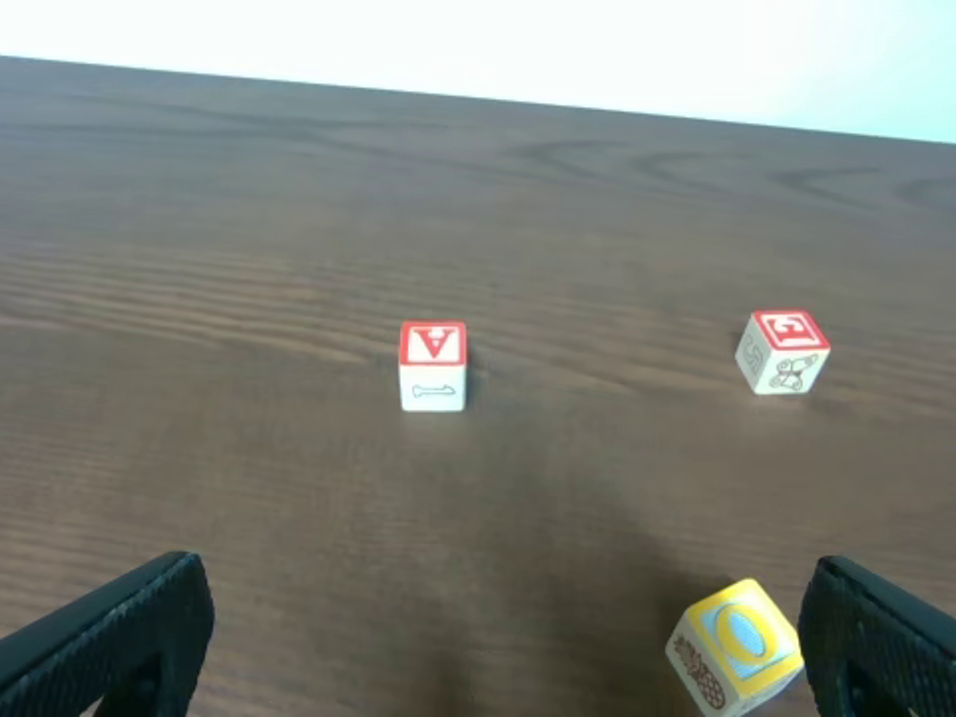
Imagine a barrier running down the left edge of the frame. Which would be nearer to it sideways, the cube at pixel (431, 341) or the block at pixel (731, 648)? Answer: the cube
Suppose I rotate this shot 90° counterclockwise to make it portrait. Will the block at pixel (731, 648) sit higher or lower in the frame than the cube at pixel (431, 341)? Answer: higher
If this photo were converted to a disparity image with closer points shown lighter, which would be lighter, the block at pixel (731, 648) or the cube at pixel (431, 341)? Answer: the block
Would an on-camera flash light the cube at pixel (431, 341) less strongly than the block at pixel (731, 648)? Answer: yes
